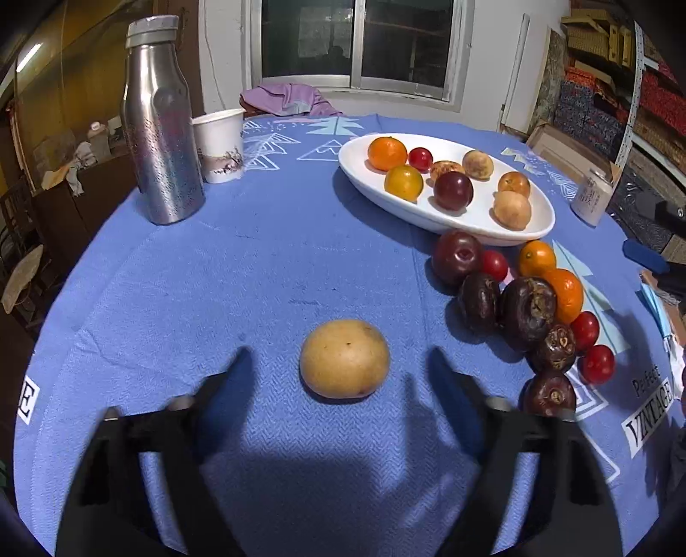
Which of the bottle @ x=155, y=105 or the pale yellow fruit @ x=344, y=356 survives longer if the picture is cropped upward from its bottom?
the bottle
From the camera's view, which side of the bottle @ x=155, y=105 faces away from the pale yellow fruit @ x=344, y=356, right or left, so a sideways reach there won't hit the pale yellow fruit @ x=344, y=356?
left
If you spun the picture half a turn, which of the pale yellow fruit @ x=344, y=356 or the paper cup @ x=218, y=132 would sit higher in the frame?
the pale yellow fruit
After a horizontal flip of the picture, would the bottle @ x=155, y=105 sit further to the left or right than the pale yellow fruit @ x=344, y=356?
right
